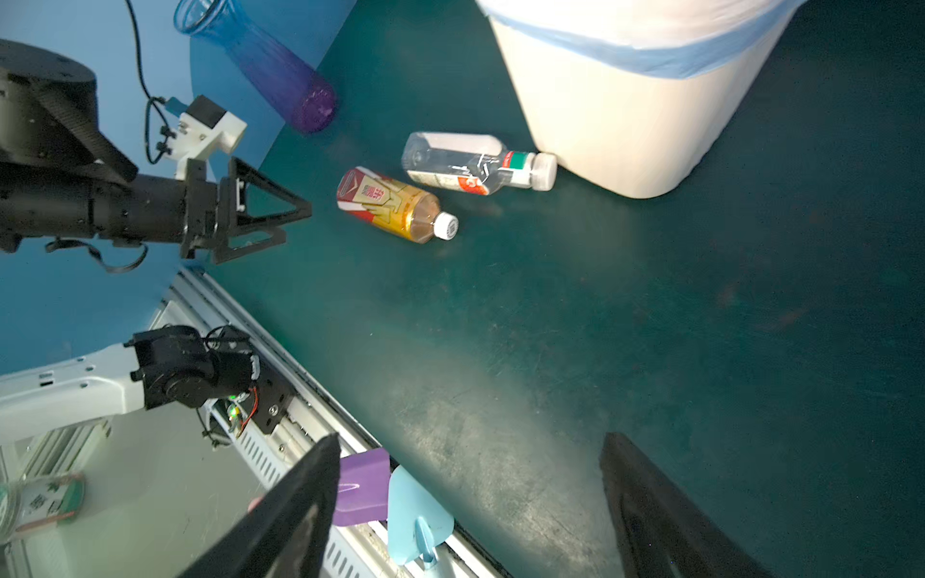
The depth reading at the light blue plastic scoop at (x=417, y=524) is thirty-five centimetres.
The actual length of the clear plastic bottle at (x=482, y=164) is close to twenty-one centimetres.
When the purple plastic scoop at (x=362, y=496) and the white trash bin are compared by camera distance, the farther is the purple plastic scoop.
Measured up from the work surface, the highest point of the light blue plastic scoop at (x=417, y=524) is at three centimetres.
